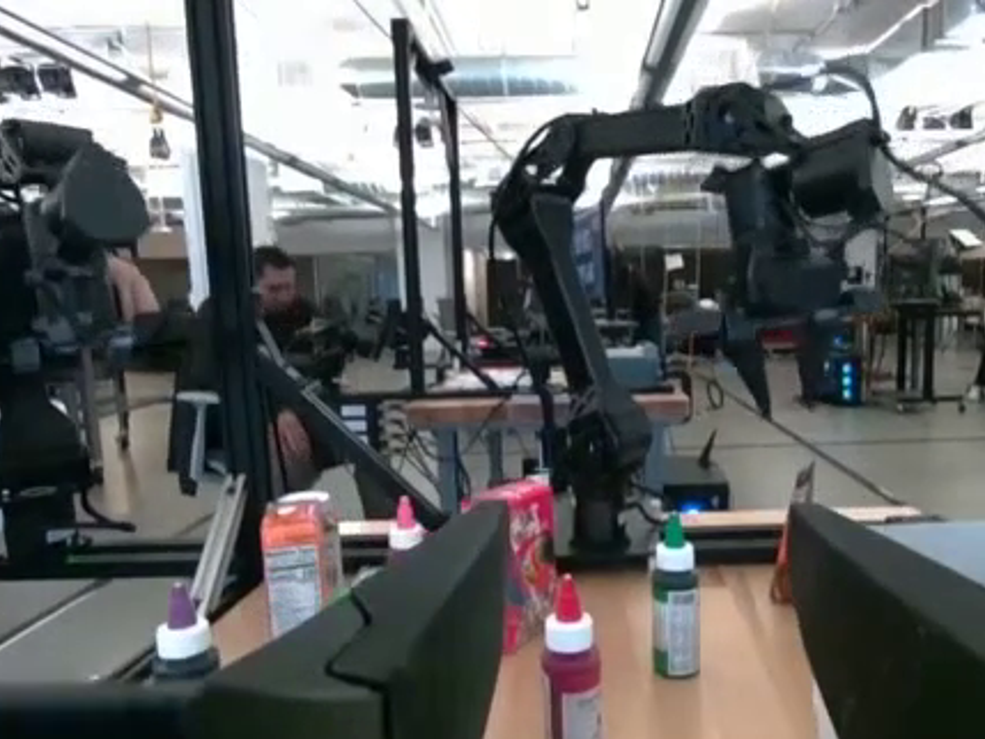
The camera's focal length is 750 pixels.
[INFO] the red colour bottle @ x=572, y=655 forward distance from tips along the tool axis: 9.6 inches
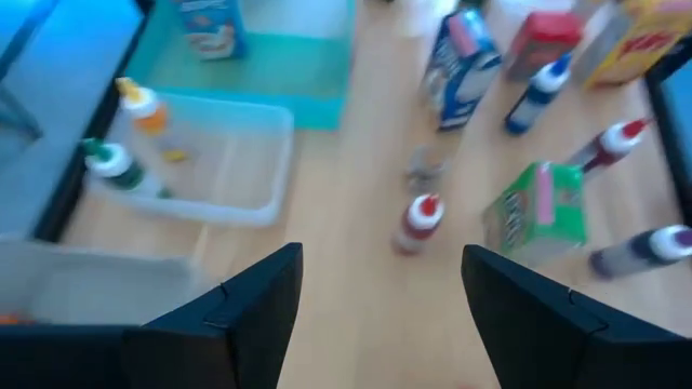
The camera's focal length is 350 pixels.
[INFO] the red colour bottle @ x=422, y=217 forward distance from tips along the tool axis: 7.3 inches
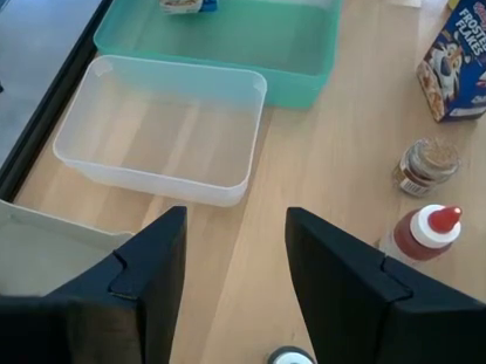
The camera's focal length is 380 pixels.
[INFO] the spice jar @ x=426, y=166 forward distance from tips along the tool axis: 8.0 inches
